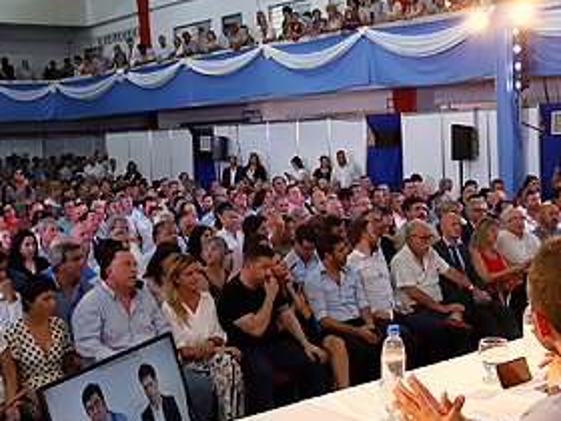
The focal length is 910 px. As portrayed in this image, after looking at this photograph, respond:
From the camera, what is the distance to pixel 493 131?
13040 millimetres

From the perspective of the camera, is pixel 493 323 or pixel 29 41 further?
pixel 29 41

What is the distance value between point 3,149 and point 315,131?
1106 centimetres

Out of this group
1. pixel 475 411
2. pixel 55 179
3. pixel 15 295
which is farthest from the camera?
pixel 55 179

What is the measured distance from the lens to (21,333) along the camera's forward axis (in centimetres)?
420

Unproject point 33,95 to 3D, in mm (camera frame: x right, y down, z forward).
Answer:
(-5551, -2603, 21399)

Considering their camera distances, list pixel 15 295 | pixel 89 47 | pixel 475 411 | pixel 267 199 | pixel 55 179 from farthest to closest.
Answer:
pixel 89 47
pixel 55 179
pixel 267 199
pixel 15 295
pixel 475 411

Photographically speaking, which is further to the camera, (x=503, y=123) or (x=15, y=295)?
(x=503, y=123)

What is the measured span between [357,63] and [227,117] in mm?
6935

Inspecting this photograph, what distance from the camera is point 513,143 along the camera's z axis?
12.5m

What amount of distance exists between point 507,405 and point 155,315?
250 centimetres

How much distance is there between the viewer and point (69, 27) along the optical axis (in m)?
25.0

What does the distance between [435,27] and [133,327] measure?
9073mm

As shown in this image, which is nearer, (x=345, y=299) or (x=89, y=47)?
(x=345, y=299)

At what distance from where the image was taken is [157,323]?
15.1ft

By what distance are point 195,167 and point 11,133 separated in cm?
709

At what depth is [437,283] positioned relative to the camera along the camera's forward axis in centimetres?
590

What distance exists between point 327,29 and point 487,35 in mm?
3391

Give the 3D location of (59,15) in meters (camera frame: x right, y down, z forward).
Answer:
(-5.68, -5.06, 24.49)

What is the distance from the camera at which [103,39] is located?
2440 centimetres

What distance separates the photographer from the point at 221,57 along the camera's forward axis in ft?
54.4

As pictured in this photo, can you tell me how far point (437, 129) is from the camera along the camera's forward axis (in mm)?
13957

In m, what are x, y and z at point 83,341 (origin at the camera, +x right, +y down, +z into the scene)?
(-0.93, 0.63, 4.43)
